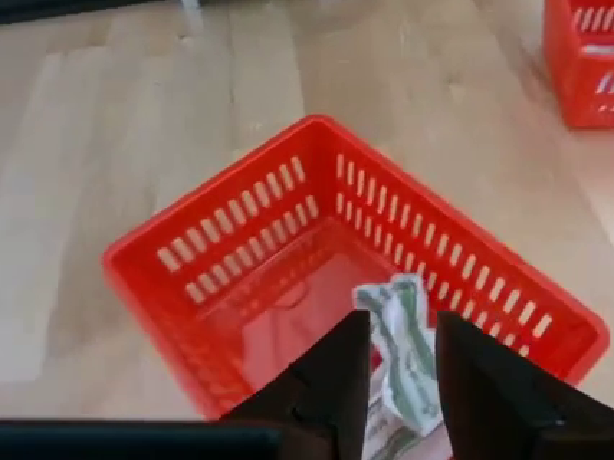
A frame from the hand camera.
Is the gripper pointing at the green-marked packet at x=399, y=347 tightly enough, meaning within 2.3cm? No.
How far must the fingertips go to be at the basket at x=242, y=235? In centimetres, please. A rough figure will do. 13cm.
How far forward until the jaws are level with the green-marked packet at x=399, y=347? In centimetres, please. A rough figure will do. 7cm.
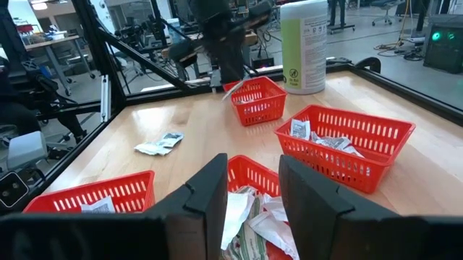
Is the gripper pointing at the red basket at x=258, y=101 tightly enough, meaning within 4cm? No.
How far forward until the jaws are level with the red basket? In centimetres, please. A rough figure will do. 37cm.
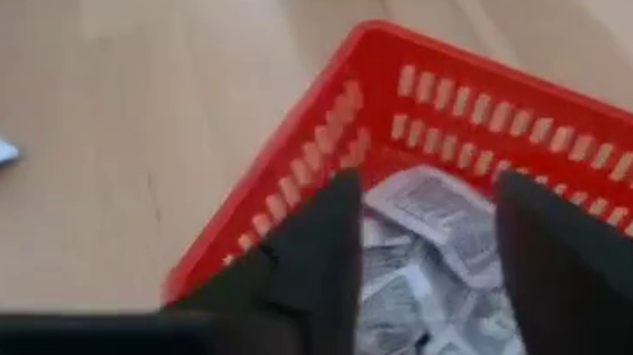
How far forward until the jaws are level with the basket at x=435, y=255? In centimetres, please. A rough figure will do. 8cm.
